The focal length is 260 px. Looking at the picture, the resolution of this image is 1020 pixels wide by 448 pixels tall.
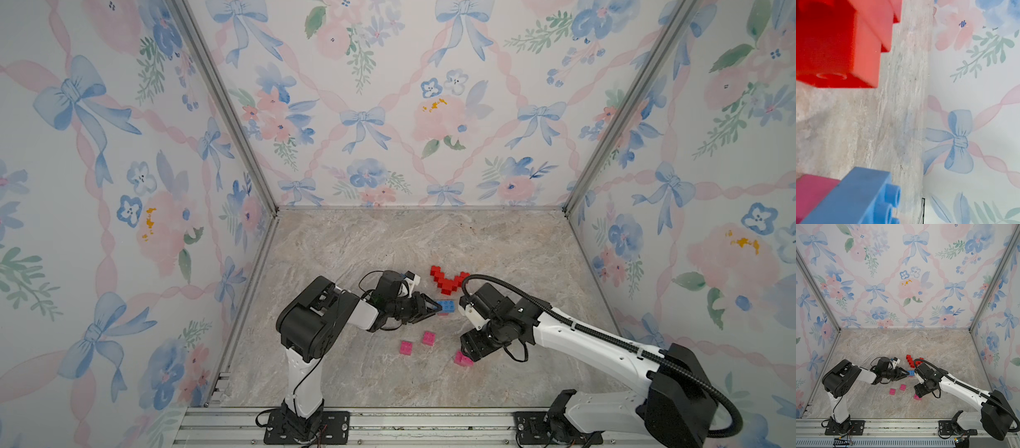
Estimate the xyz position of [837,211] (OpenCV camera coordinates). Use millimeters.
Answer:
(-24, 33, 86)

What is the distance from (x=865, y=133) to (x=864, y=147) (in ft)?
0.03

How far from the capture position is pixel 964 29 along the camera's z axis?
2.023 ft

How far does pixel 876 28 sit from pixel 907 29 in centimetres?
22.7

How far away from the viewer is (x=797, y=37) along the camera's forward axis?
8.7cm

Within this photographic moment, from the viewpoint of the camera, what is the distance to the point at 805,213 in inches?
3.26

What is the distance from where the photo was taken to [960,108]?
2.082 feet

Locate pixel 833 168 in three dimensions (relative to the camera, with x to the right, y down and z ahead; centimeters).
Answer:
(-4.1, 2.9, 13.6)

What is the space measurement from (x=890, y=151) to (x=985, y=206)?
45.3 cm

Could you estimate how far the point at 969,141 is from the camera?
64.2 cm

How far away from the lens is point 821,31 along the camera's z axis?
86mm

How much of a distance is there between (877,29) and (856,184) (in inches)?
2.36

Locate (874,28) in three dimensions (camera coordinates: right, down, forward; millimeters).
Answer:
(-14, -30, 103)

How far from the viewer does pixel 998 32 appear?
611 mm

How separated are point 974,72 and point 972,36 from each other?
70 mm

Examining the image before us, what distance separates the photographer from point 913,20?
36.4 centimetres

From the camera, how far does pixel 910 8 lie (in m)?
0.34

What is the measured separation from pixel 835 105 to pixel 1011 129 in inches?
21.75
